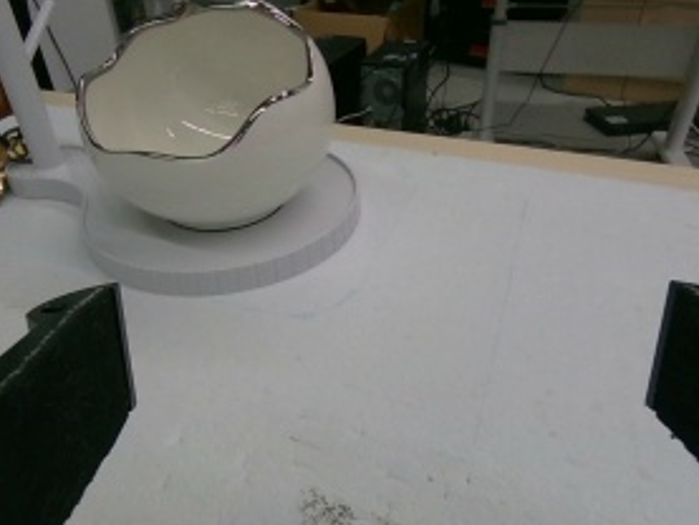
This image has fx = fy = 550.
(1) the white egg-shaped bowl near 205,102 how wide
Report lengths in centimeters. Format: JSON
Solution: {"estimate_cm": 12.2}
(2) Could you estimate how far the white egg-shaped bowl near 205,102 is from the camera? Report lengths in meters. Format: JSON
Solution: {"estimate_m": 0.320}
